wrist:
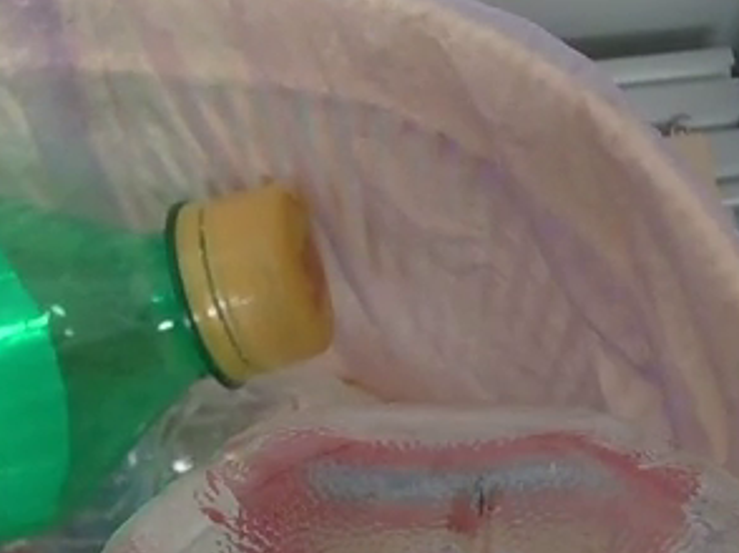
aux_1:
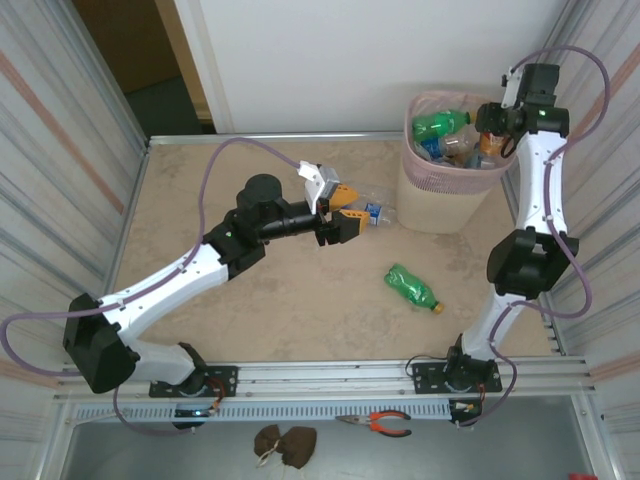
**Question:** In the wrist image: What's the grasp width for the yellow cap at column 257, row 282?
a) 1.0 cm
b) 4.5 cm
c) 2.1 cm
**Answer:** c) 2.1 cm

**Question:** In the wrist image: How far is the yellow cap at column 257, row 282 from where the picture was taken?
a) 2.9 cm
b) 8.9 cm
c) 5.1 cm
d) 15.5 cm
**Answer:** d) 15.5 cm

